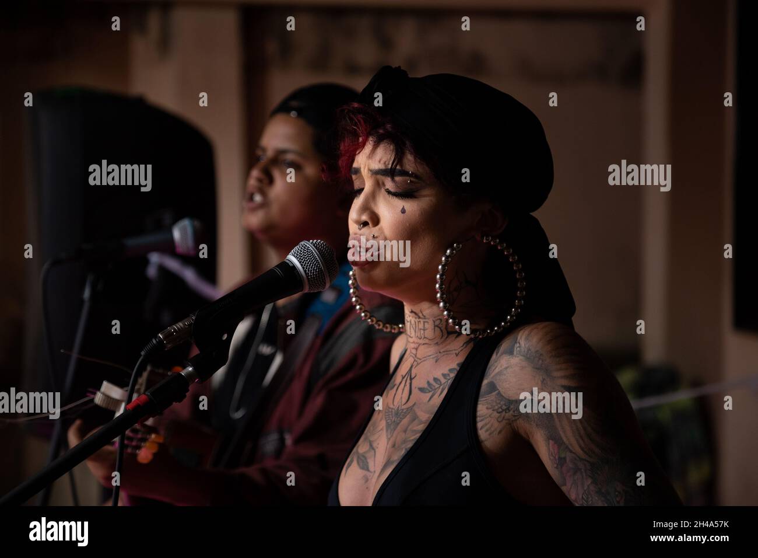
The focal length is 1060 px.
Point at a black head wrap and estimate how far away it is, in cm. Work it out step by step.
Pixel: (488, 157)
Opposite edges: (397, 66), (575, 310)
Size in pixels = √((575 − 397)² + (310 − 66)²) = 302 px
Actual size ≈ 32.1 cm
Distance from the camera = focal length × actual size ÷ size in pixels = 1060 × 32.1 ÷ 302 = 112.7 cm
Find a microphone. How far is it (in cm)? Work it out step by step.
Pixel: (256, 295)
Opposite edges: (156, 348), (333, 254)
Size in pixels = √((333 − 156)² + (348 − 254)²) = 200 px
Actual size ≈ 20.8 cm
Distance from the camera = focal length × actual size ÷ size in pixels = 1060 × 20.8 ÷ 200 = 110.2 cm
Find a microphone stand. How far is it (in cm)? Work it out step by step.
Pixel: (69, 374)
Opposite edges: (44, 504), (90, 272)
Size in pixels = √((90 − 44)² + (504 − 272)²) = 237 px
Actual size ≈ 33.6 cm
Distance from the camera = focal length × actual size ÷ size in pixels = 1060 × 33.6 ÷ 237 = 150.3 cm
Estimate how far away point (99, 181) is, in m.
1.70
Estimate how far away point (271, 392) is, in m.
1.62
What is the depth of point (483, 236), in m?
1.15
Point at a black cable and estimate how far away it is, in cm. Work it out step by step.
Pixel: (51, 351)
Opposite edges: (46, 262), (73, 504)
Size in pixels = √((73 − 46)² + (504 − 262)²) = 244 px
Actual size ≈ 36.3 cm
Distance from the camera = focal length × actual size ÷ size in pixels = 1060 × 36.3 ÷ 244 = 157.7 cm
